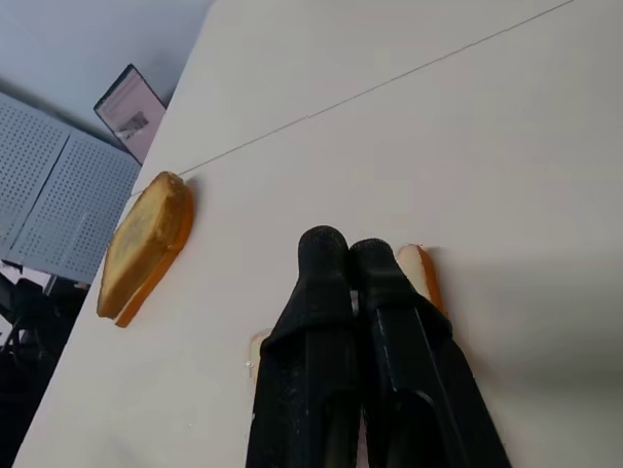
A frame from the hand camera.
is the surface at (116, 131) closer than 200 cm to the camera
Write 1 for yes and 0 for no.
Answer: 1
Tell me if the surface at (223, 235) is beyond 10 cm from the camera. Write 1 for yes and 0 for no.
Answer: 1
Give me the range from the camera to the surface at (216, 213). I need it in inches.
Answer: Roughly 13.6 in.
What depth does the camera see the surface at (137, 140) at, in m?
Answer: Depth: 1.058 m.
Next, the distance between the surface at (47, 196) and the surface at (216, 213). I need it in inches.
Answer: They're about 47.9 in apart.
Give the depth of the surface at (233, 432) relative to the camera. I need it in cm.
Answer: 21.2 cm.
